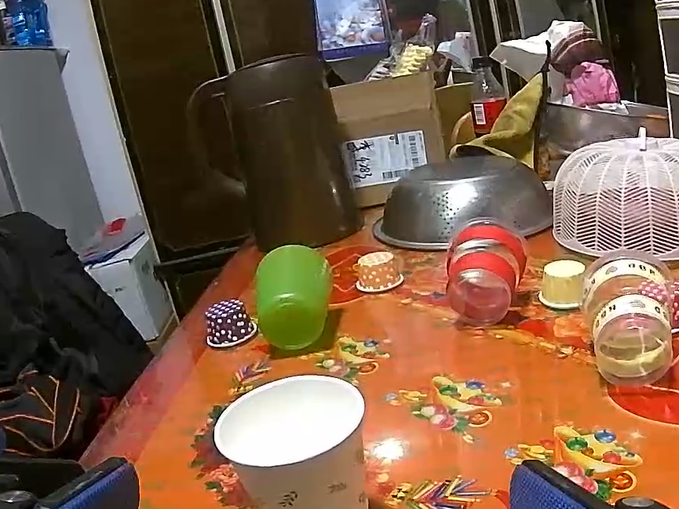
Query: Would the green cup seen at 295,278 go between two walls 13 centimetres apart? Return a boolean.
Result: True
Query: What is the distance between the camera and the steel colander seen at 439,196, in cm? Tell me briefly.
Result: About 67.8 centimetres from the camera.
Query: Which is closer to where the photo was taken from, the dark jug seen at 286,136 or the green cup seen at 295,278? Answer in a sentence.
Result: The closer one is the green cup.
